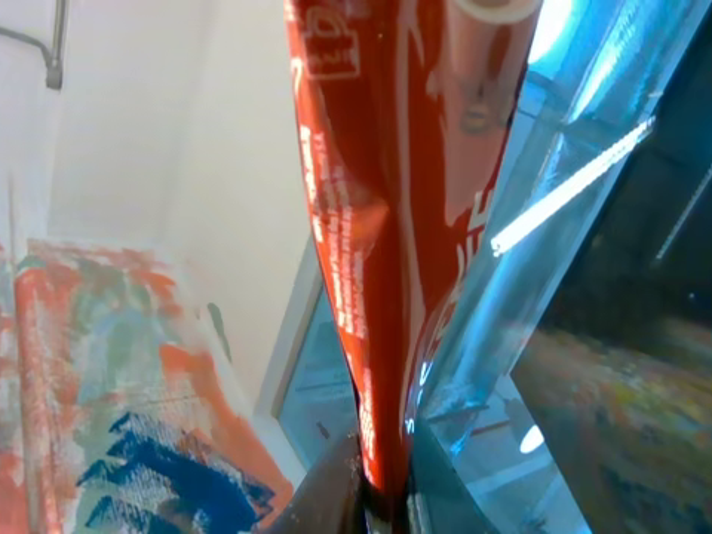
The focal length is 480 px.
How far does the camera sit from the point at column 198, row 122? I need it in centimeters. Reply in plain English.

From the lens, the point at column 198, row 122 is about 182.0 centimeters away.

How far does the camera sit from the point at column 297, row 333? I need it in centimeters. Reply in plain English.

From the lens, the point at column 297, row 333 is about 141.7 centimeters away.

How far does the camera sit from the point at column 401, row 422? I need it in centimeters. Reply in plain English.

From the lens, the point at column 401, row 422 is about 7.0 centimeters away.

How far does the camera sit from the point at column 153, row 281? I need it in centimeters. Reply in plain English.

From the lens, the point at column 153, row 281 is about 190.9 centimeters away.

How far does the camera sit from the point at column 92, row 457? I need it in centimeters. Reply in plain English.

From the lens, the point at column 92, row 457 is about 111.4 centimeters away.

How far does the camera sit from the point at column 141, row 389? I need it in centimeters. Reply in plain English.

From the lens, the point at column 141, row 389 is about 136.2 centimeters away.

